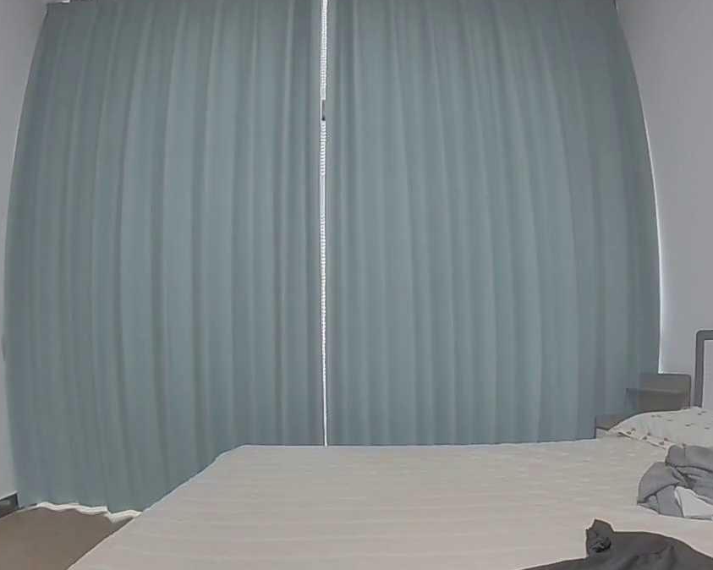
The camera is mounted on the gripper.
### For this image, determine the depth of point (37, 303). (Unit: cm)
about 190.8 centimeters

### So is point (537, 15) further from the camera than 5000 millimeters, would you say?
no

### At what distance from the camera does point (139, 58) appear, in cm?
about 213.4 centimeters

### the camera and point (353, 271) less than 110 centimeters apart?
no

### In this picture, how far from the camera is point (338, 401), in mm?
about 1880 millimeters

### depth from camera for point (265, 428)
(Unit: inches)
about 72.6 inches

